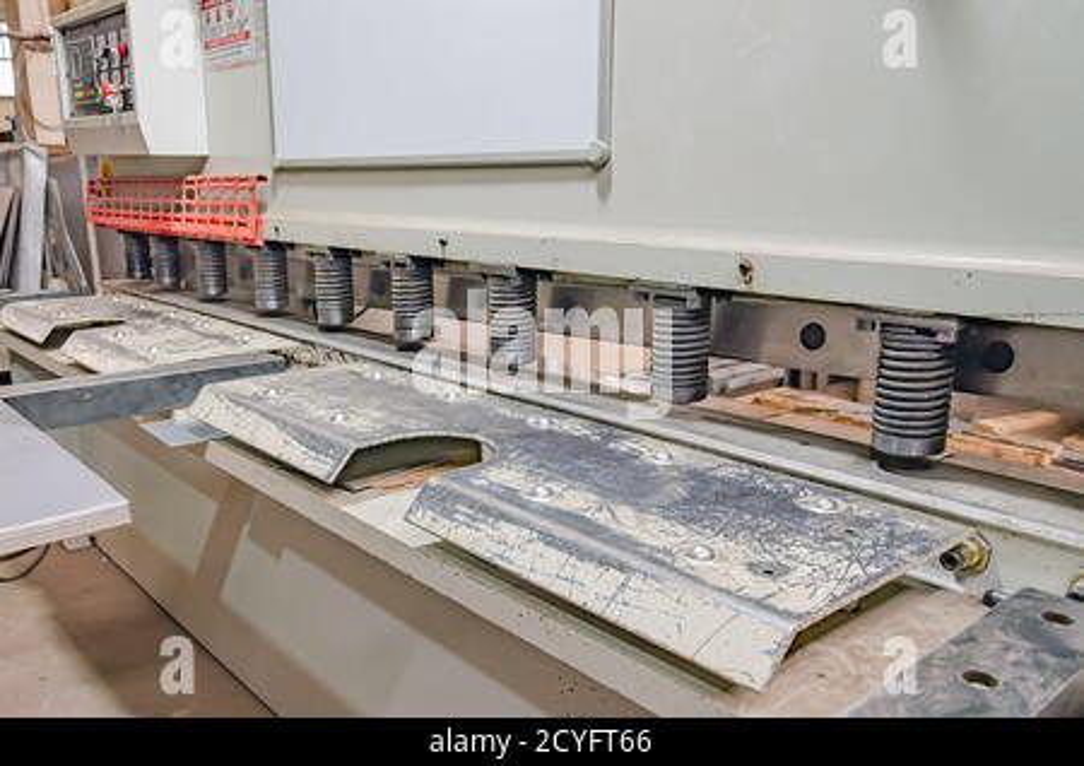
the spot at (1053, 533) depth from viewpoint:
1.34 m.
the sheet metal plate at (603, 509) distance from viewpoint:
1.42 m.
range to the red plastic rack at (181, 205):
2.69 m.
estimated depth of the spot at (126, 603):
3.03 m.
